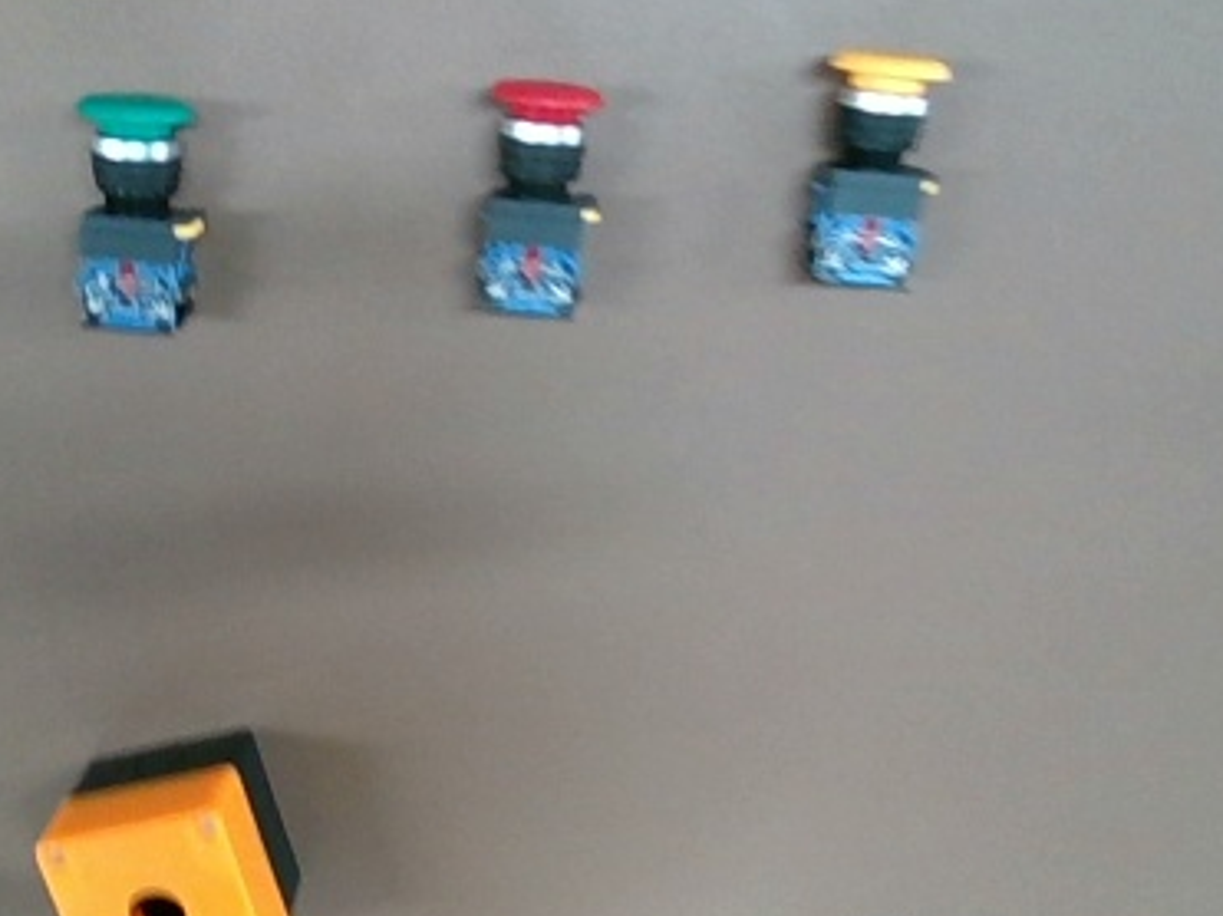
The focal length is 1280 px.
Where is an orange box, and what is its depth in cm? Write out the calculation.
Pixel: (169, 864)
Edge pixels: (55, 897), (287, 852)
Size in pixels = √((287 − 55)² + (897 − 852)²) = 236 px
Real size ≈ 8.9 cm
Depth = focal length × real size ÷ size in pixels = 1280 × 8.9 ÷ 236 = 48.3 cm
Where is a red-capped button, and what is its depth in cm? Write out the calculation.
Pixel: (529, 97)
Edge pixels: (499, 102), (601, 102)
Size in pixels = 601 − 499 = 102 px
Real size ≈ 3.4 cm
Depth = focal length × real size ÷ size in pixels = 1280 × 3.4 ÷ 102 = 42.7 cm
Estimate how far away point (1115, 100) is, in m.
0.45
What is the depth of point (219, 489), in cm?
49.0
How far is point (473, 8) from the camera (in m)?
0.43
